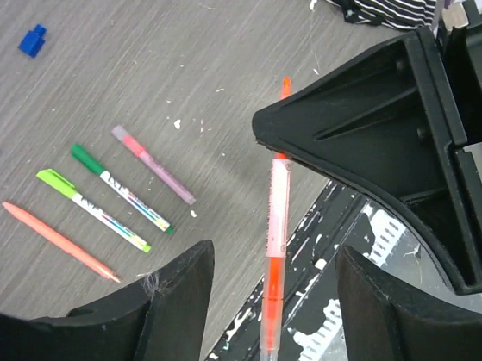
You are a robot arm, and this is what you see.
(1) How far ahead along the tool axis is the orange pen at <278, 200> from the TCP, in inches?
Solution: approximately 1.0 inches
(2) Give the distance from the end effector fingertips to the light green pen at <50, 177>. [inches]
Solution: approximately 12.7 inches
